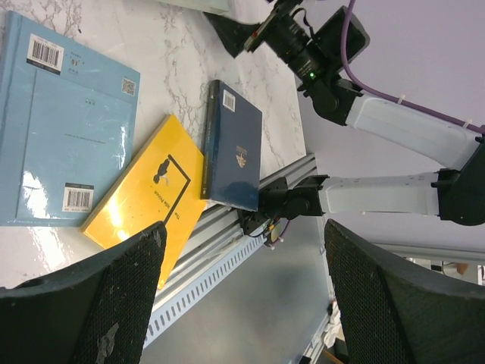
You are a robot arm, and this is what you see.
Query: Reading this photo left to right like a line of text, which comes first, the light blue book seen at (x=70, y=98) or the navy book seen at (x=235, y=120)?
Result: the light blue book
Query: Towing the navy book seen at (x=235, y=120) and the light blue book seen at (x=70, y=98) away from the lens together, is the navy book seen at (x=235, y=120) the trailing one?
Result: no
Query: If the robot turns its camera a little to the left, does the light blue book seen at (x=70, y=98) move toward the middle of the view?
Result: yes
